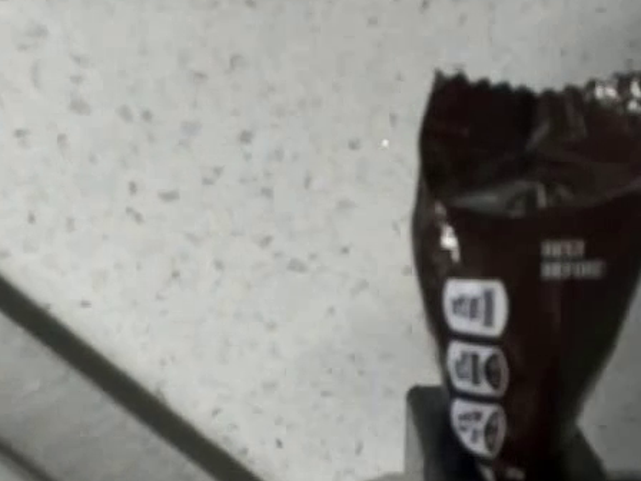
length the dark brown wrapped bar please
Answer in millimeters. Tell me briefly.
close to 50 mm

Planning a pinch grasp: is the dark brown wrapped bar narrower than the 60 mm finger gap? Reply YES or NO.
YES.

